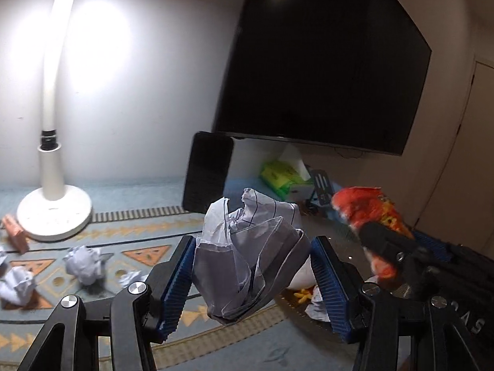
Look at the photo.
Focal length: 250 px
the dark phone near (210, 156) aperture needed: 7cm.
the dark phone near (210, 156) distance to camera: 44cm.
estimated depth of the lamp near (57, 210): 32cm.
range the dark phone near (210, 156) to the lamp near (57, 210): 30cm.
